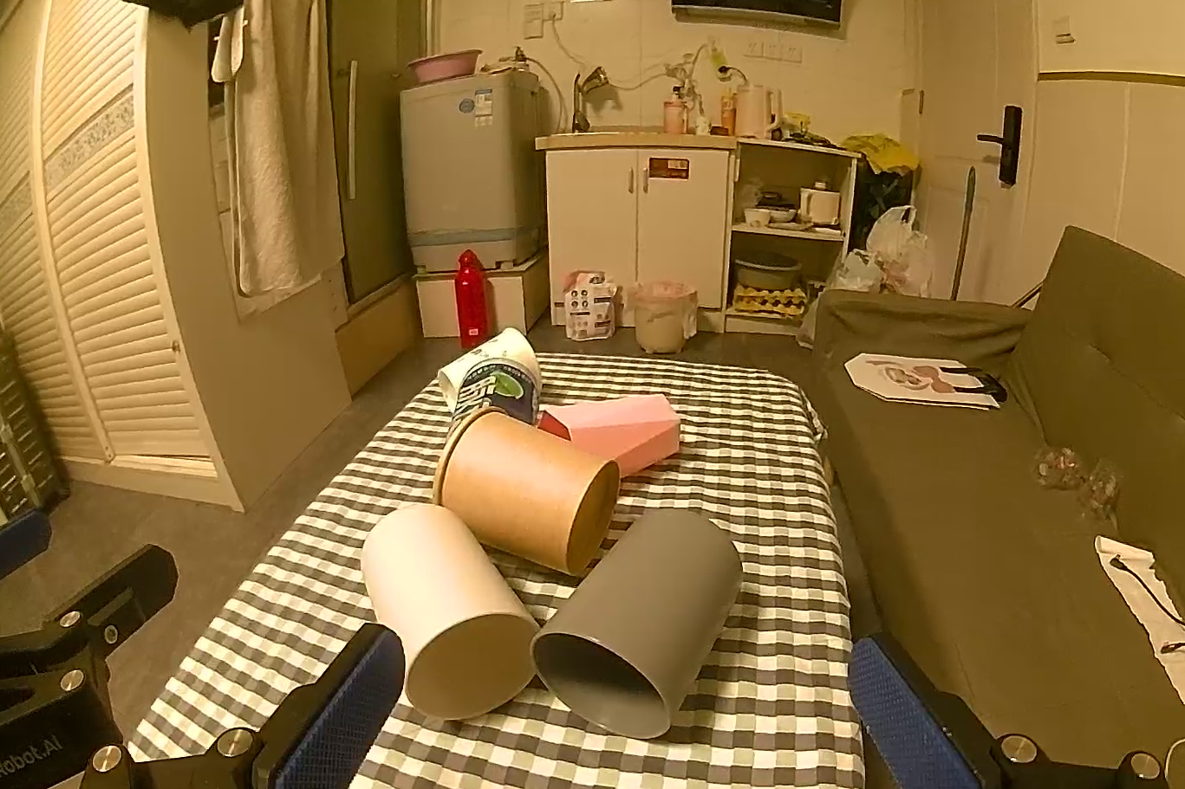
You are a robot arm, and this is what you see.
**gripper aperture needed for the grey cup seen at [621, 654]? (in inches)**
2.6

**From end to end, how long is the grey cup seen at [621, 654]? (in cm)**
11.7

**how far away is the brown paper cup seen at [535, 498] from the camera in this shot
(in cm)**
28.9

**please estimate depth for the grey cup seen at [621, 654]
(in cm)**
19.9

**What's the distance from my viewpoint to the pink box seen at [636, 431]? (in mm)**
387

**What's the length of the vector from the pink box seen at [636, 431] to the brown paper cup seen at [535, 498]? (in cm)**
12.1

